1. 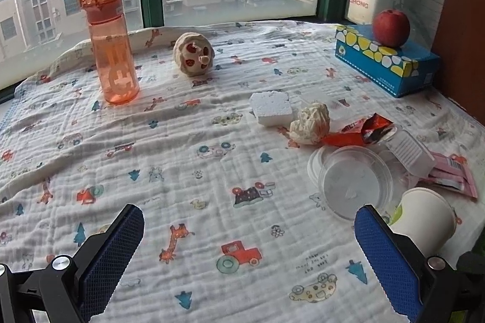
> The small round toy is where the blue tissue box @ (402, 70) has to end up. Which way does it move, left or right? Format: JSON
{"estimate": "left"}
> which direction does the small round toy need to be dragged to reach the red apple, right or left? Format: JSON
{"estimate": "right"}
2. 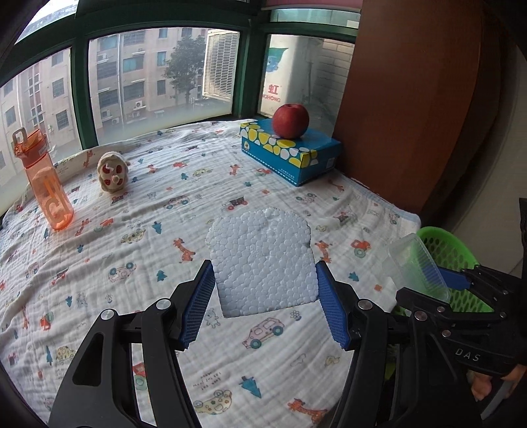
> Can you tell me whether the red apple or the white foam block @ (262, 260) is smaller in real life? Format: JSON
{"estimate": "white foam block"}
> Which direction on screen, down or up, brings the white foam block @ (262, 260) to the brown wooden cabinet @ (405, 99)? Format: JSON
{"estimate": "up"}
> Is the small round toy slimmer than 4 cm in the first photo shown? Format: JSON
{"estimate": false}
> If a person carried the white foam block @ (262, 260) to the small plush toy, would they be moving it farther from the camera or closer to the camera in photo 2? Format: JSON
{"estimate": "farther"}
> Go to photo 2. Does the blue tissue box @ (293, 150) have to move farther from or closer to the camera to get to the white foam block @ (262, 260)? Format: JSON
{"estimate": "closer"}
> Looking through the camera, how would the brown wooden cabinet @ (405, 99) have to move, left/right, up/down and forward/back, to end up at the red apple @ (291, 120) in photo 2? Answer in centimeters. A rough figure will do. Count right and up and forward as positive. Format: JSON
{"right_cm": -25, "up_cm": -5, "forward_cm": 10}
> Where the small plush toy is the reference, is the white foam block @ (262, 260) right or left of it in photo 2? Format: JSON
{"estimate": "right"}
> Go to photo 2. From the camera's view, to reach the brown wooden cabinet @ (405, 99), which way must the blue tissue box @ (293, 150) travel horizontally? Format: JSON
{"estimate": "right"}
